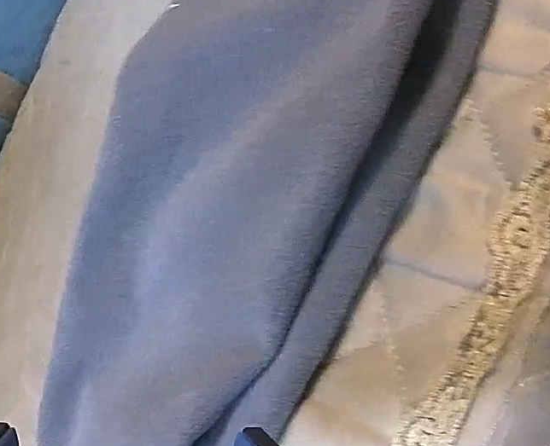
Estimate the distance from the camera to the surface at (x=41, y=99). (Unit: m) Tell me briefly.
It's about 0.549 m away.
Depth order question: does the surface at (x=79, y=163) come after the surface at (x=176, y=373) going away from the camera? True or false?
True.
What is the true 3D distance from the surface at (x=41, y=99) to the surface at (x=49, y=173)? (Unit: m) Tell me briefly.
My estimate is 0.124 m.
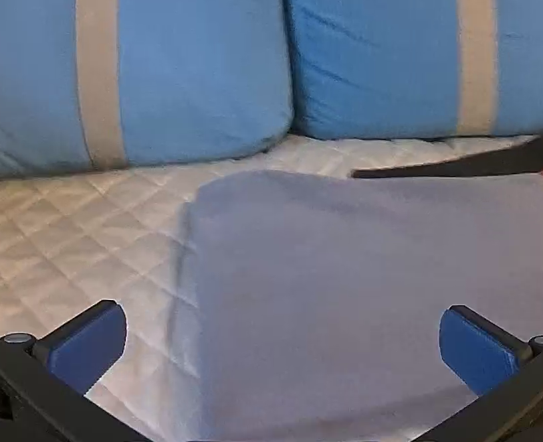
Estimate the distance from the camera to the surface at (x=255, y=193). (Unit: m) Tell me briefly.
It's about 0.416 m away.
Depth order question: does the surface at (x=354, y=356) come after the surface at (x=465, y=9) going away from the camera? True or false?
False.
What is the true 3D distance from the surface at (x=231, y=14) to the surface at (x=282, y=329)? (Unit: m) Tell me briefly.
My estimate is 0.324 m.
